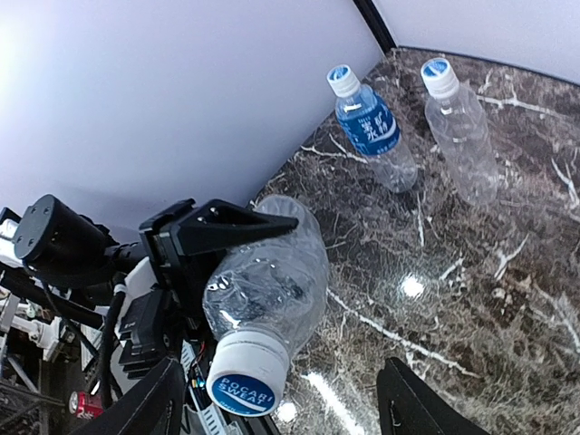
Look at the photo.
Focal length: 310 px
Relative to the gripper, the white cap at (246, 378) is on the left.
To place the glossy blue label at (238, 393) at the blue-labelled bottle at (367, 121), the robot would have to move it horizontally to the right in the image.
Vertical direction in the photo, the white cap at (246, 378) to the blue-labelled bottle at (367, 121): up.
The answer for where the blue-labelled bottle at (367, 121) is vertically in the image relative to the glossy blue label at (238, 393) is up.
Against the white cap at (246, 378), in depth from the camera, the blue-labelled bottle at (367, 121) is farther.
Pushing the blue-labelled bottle at (367, 121) to the glossy blue label at (238, 393) moves it, in depth from the camera, closer
